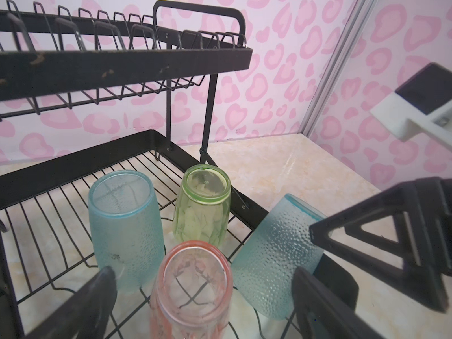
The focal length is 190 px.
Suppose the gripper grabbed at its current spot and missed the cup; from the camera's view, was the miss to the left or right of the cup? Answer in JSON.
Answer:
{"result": "right"}
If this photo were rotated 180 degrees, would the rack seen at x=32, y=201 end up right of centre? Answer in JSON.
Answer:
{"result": "yes"}
